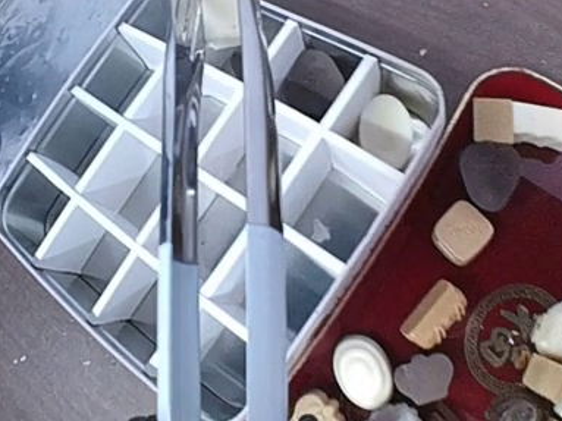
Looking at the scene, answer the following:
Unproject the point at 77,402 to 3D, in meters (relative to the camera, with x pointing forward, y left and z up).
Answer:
(0.267, 0.119, -0.118)

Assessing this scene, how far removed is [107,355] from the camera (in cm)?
27.0

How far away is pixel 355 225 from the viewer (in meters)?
0.253

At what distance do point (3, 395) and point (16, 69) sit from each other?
24.2 centimetres

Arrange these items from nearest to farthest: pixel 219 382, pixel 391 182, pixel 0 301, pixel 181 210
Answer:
pixel 181 210, pixel 391 182, pixel 219 382, pixel 0 301

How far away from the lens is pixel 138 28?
0.265 metres

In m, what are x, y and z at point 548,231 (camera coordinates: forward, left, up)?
(0.232, -0.138, -0.013)

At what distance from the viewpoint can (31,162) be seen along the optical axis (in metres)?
0.249

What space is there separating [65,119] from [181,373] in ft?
0.720

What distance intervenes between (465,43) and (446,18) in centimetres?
2.0

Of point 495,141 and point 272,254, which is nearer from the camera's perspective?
point 272,254

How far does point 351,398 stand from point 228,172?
0.127 m

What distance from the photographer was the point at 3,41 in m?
0.345

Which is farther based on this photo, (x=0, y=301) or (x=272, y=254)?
(x=0, y=301)

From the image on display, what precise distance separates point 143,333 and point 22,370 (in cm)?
9.7

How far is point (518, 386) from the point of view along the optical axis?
0.711 ft

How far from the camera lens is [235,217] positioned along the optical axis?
266mm

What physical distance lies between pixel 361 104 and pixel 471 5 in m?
0.110

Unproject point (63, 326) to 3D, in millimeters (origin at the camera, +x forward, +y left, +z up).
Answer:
(280, 131, -73)

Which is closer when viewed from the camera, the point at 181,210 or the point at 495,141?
the point at 181,210

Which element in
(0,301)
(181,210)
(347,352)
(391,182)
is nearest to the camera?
(181,210)

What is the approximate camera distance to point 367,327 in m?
0.242

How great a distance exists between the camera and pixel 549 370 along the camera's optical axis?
0.652 feet
